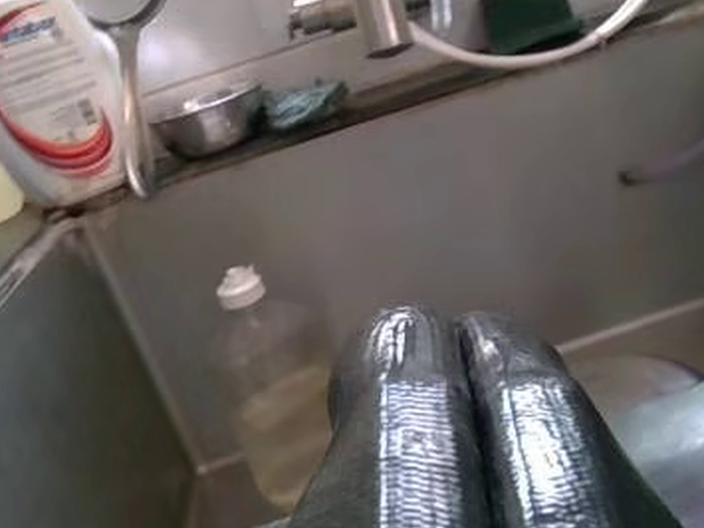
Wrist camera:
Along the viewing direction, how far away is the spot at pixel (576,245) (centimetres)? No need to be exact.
It's roughly 59 cm from the lens.
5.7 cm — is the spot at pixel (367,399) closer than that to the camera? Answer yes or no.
No.
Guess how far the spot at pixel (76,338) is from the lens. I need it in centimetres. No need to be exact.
Around 48 cm.
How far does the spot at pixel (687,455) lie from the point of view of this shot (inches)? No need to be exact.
It's roughly 5 in from the lens.
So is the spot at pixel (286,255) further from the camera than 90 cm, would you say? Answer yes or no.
No.
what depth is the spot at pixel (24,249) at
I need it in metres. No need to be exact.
The depth is 0.48 m.
